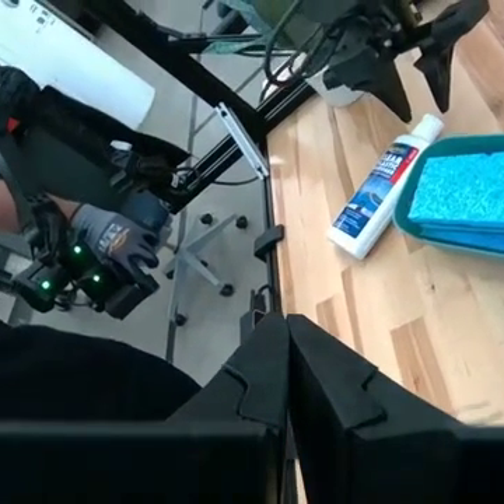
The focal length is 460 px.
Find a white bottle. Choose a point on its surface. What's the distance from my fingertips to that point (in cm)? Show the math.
Where the fingertips would meet: at (288, 331), depth ≈ 10.9 cm
White bottle: at (363, 221), depth ≈ 51.3 cm
Forward = object depth − fingertip depth = 51.3 − 10.9 = 40.4 cm
Right of the fingertips ≈ 12.3 cm
Down from the fingertips ≈ -5.5 cm
Straight-line distance = √(forward² + right² + down²) = √(40.4² + 12.3² + (-5.5)²) = 42.6 cm
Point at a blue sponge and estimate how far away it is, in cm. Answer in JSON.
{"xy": [478, 189], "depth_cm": 37.6}
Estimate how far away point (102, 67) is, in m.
4.49
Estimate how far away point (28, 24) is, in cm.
407.7
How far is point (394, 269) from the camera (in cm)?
49.4
